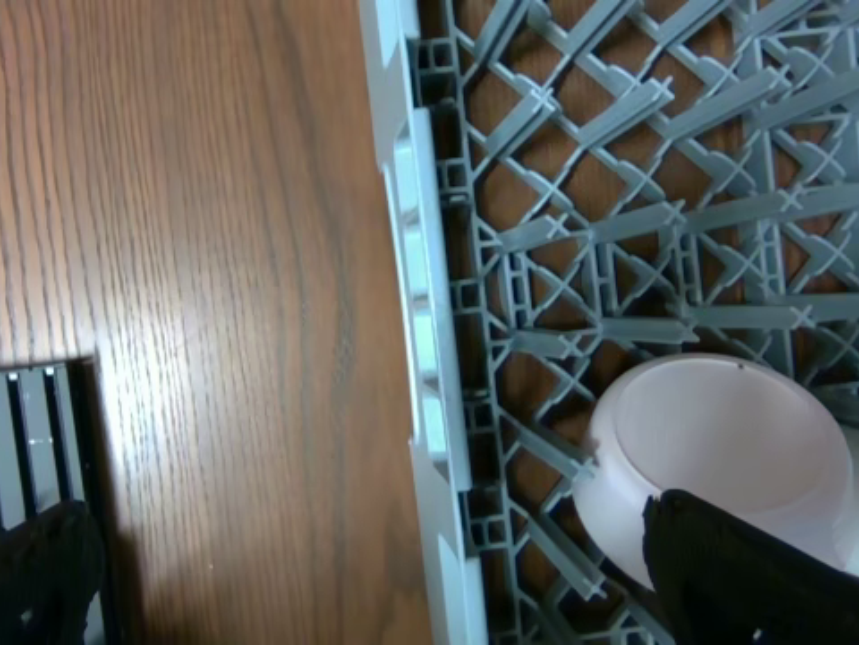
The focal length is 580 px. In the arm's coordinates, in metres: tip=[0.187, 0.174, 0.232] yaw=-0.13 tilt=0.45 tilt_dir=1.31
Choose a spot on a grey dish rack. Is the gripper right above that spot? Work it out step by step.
Grey dish rack: pixel (775, 278)
Spot straight below the gripper: (336, 378)
Gap right in the image ≈ 0.248 m
Gap up in the image ≈ 0.060 m
Image right, in the arm's axes = (cos(yaw), sin(yaw)) = (cos(-0.13), sin(-0.13)) = (0.992, -0.130)
Image up, in the arm's axes = (-sin(yaw), cos(yaw)) = (0.130, 0.992)
Move = gap right × image right + gap up × image up = 0.248 × (0.992, -0.130) + 0.060 × (0.130, 0.992) = (0.254, 0.027) m
New position = tip + move = (0.187, 0.174) + (0.254, 0.027) = (0.441, 0.201) m
Length of the move = √(0.254² + 0.027²) = 0.255 m
Lined up (within 0.02 m)? 0.255 ≥ 0.02, so no
